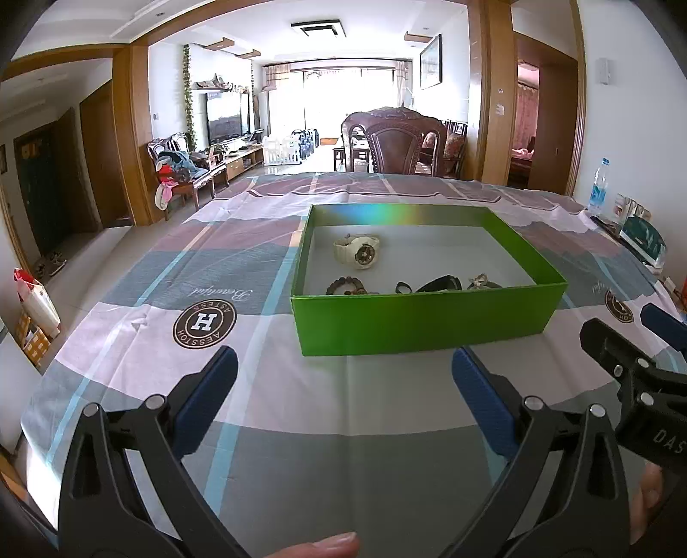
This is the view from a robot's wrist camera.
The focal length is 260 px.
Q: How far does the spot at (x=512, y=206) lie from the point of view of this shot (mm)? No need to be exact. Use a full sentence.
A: From the lens, the spot at (x=512, y=206) is about 584 millimeters away.
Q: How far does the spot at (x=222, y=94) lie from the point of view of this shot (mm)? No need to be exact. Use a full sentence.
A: From the lens, the spot at (x=222, y=94) is about 3472 millimeters away.
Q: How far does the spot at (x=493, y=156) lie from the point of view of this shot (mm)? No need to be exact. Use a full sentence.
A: From the lens, the spot at (x=493, y=156) is about 1908 millimeters away.
